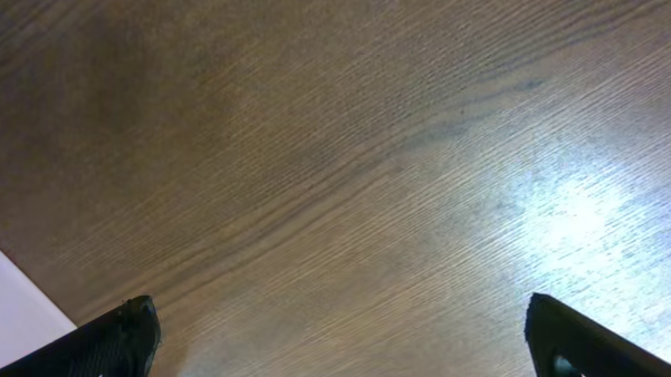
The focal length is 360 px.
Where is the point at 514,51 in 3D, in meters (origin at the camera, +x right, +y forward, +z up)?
(0.102, 0.205, 0.078)

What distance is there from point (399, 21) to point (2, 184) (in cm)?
25.6

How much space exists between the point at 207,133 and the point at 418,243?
0.148 meters

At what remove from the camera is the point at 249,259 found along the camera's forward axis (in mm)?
235

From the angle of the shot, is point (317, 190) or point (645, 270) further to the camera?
point (645, 270)

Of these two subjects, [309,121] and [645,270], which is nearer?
[309,121]

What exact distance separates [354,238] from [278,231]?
49mm

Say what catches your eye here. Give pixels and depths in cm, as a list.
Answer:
- container (12, 301): 23.5 cm

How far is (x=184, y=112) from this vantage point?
20.9cm

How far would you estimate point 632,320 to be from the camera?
0.836 feet

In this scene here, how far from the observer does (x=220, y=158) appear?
21.7 cm

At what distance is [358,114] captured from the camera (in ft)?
0.697

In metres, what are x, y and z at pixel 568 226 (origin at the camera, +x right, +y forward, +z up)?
(0.151, 0.235, -0.025)

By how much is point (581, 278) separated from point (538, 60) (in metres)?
0.148

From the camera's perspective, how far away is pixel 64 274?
0.770 ft

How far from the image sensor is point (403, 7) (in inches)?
7.78

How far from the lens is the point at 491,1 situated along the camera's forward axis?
0.198 meters

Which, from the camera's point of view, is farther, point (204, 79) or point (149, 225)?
point (149, 225)
